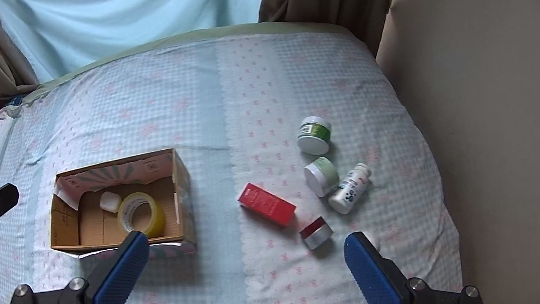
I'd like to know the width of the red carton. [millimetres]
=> 44
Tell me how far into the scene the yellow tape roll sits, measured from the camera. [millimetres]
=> 444
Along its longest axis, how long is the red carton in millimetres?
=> 103
